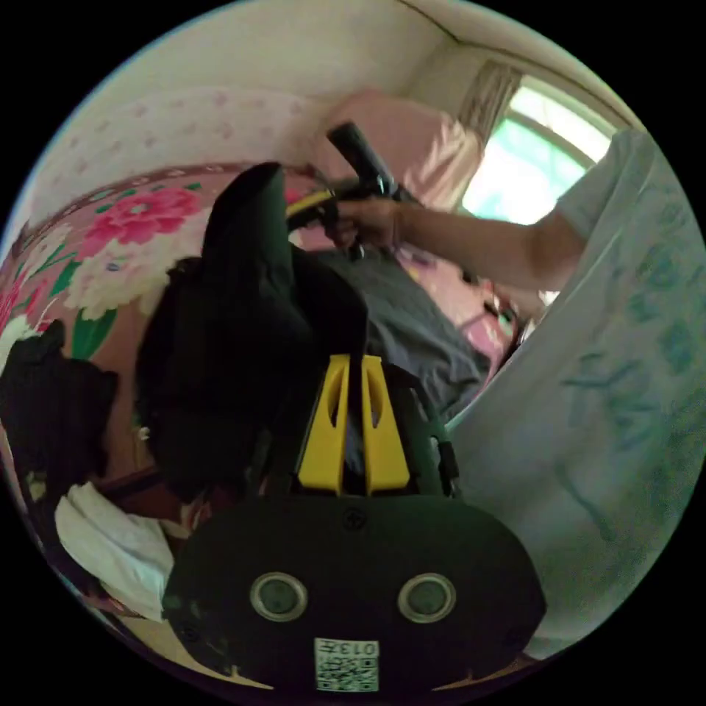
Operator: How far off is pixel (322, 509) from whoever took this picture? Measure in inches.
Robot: 1.9 inches
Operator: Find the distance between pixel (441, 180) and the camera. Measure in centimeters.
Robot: 110.2 centimeters
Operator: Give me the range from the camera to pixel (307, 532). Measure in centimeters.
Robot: 4.2 centimeters
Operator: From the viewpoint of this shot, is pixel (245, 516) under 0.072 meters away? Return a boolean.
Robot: True
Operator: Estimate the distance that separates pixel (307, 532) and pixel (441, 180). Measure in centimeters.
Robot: 183.0 centimeters
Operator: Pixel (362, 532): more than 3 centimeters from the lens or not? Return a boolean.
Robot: True
